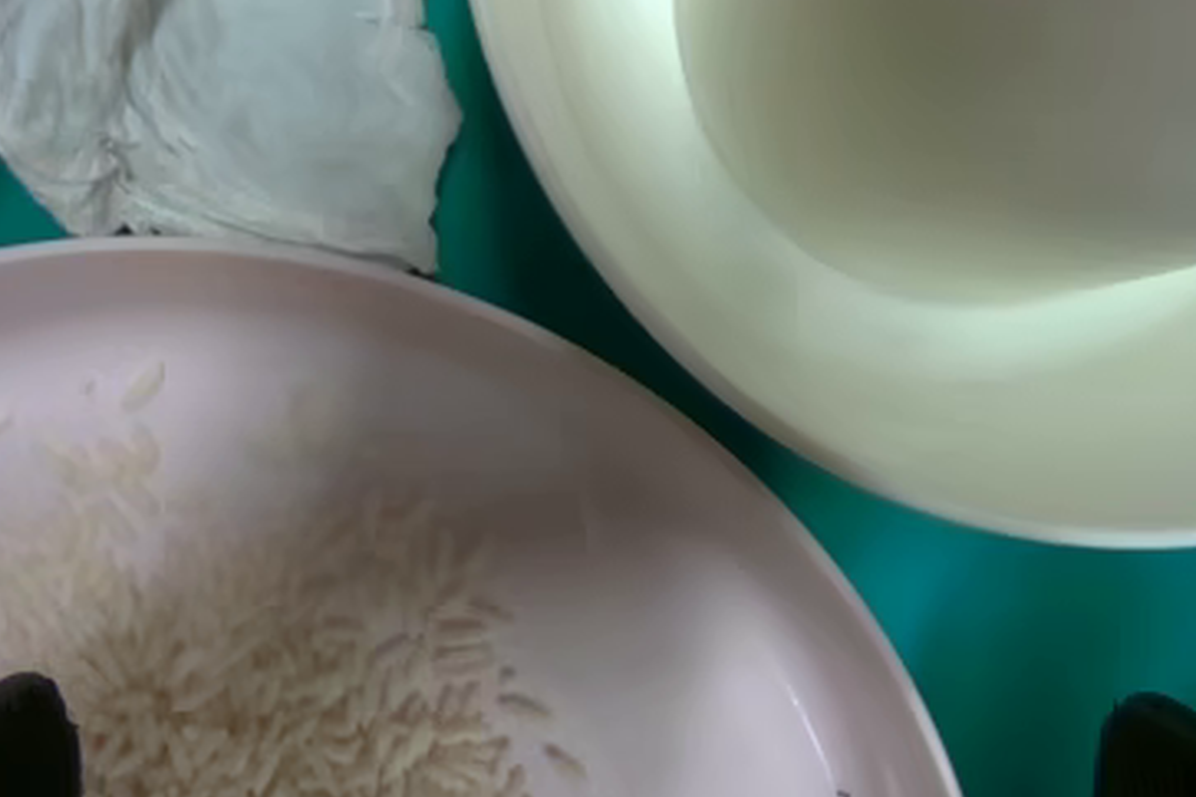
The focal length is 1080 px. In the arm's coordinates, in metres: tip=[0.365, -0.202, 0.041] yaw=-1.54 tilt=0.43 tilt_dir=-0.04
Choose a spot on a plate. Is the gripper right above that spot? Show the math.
Plate: at (700, 650)
Going straight down, the gripper lands at: (570, 613)
Offset right in the picture ≈ 0.017 m
Offset up in the picture ≈ -0.006 m
Picture right, in the arm's axes = (cos(yaw), sin(yaw)) = (cos(-1.54), sin(-1.54)) = (0.031, -1.000)
Picture up, in the arm's axes = (-sin(yaw), cos(yaw)) = (1.000, 0.031)
Move = offset right × picture right + offset up × picture up = 0.017 × (0.031, -1.000) + (-0.006) × (1.000, 0.031) = (-0.005, -0.017) m
New position = tip + move = (0.365, -0.202) + (-0.005, -0.017) = (0.360, -0.219) m
Distance to move = √((-0.005)² + (-0.017)²) = 0.018 m
Lined up (within 0.02 m)? 0.018 < 0.02, so yes
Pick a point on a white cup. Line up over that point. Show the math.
White cup: at (1131, 21)
Going straight down, the gripper lands at: (570, 613)
Offset right in the picture ≈ 0.035 m
Offset up in the picture ≈ 0.056 m
Picture right, in the arm's axes = (cos(yaw), sin(yaw)) = (cos(-1.54), sin(-1.54)) = (0.031, -1.000)
Picture up, in the arm's axes = (-sin(yaw), cos(yaw)) = (1.000, 0.031)
Move = offset right × picture right + offset up × picture up = 0.035 × (0.031, -1.000) + 0.056 × (1.000, 0.031) = (0.057, -0.033) m
New position = tip + move = (0.365, -0.202) + (0.057, -0.033) = (0.422, -0.235) m
Distance to move = √(0.057² + (-0.033)²) = 0.066 m
Lined up already (within 0.02 m)? 0.066 ≥ 0.02, so no
